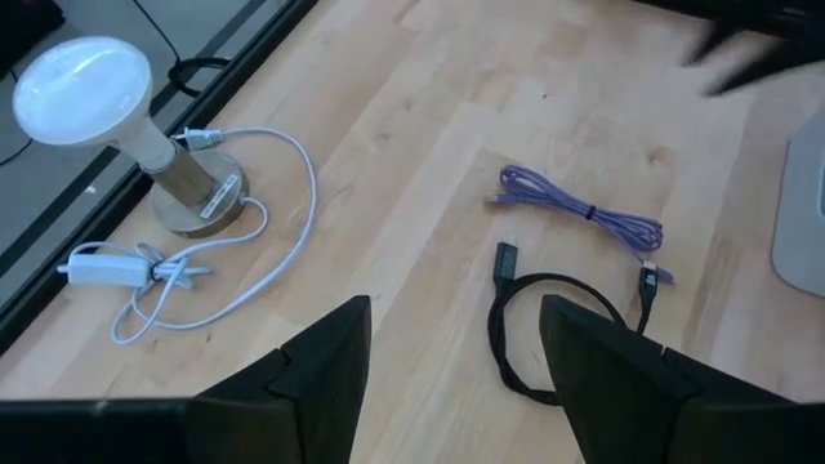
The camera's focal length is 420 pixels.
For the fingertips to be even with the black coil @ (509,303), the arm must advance 234 millimetres.
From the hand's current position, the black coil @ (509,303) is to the right.
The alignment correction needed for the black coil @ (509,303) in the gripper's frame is 73 millimetres right and 128 millimetres down.
